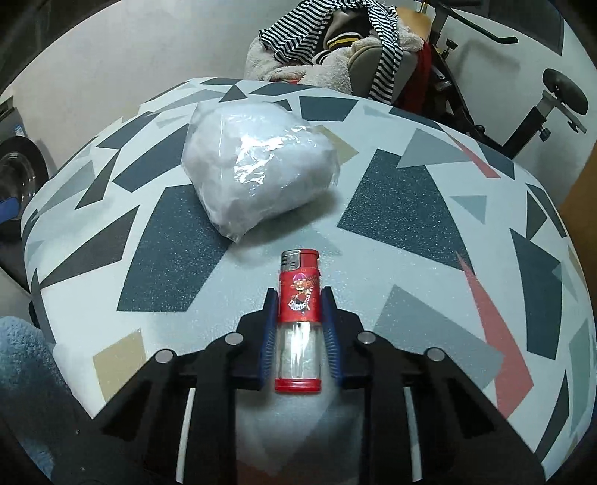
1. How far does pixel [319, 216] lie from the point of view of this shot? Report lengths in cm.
17.4
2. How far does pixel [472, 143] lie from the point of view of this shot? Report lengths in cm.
30.8
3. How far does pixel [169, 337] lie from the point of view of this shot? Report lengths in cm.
11.3
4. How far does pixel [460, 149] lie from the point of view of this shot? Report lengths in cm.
27.7
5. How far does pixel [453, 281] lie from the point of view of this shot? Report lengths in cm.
13.9
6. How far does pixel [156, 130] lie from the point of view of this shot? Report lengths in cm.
28.7
